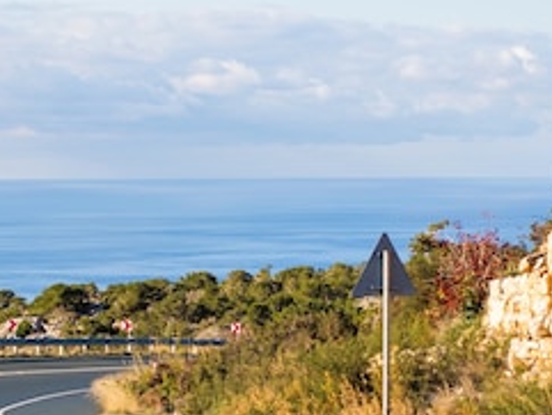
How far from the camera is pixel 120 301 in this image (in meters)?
72.8

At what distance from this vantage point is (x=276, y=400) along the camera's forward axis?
2574 cm

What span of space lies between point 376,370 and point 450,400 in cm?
300

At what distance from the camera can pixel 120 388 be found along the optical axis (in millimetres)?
34487

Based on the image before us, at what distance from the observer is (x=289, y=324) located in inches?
1256

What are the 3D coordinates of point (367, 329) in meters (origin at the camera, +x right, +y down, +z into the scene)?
(1.66, 2.22, 31.20)

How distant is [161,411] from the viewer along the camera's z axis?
32.8 m

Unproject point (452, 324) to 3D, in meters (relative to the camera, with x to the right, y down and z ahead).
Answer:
(2.93, 1.95, 28.63)

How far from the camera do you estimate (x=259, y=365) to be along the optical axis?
29.3 meters

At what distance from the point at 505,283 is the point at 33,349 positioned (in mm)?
33136

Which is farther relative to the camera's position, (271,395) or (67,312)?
(67,312)

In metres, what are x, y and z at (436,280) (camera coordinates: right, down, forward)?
(2.86, 1.32, 30.80)

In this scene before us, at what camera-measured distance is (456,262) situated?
30.5 m

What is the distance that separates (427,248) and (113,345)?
26846 millimetres

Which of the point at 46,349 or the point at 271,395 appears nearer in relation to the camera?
the point at 271,395

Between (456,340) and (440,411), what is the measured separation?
4.72 metres

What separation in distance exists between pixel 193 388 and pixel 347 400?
810 centimetres

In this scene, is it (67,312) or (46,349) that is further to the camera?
(67,312)

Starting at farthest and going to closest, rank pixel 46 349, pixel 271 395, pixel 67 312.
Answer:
pixel 67 312 → pixel 46 349 → pixel 271 395

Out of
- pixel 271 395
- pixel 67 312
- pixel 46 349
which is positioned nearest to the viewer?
pixel 271 395

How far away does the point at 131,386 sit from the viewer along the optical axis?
114ft

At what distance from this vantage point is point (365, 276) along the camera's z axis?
2298cm

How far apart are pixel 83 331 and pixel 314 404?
147 feet
